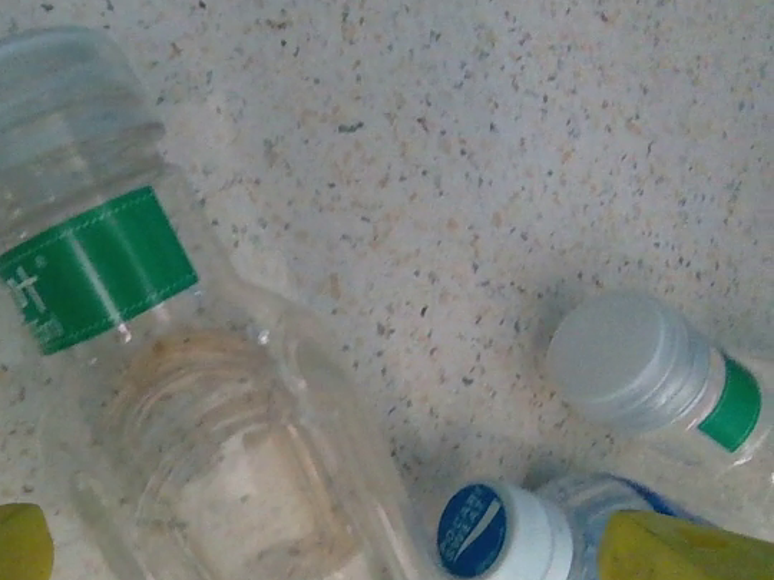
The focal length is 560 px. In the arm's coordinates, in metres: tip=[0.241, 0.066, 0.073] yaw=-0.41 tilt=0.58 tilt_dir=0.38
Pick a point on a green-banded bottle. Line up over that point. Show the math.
Green-banded bottle: pixel (188, 447)
Spot straight below the gripper: (230, 445)
Gap right in the picture ≈ -0.011 m
Gap up in the picture ≈ 0.001 m
Picture right, in the arm's axes = (cos(yaw), sin(yaw)) = (cos(-0.41), sin(-0.41)) = (0.917, -0.399)
Picture up, in the arm's axes = (-sin(yaw), cos(yaw)) = (0.399, 0.917)
Move = gap right × picture right + gap up × picture up = -0.011 × (0.917, -0.399) + 0.001 × (0.399, 0.917) = (-0.010, 0.005) m
Goal = tip + move = (0.241, 0.066) + (-0.010, 0.005) = (0.231, 0.071) m
Distance to move = √((-0.010)² + 0.005²) = 0.011 m
Already lined up (within 0.02 m)? 0.011 < 0.02, so yes
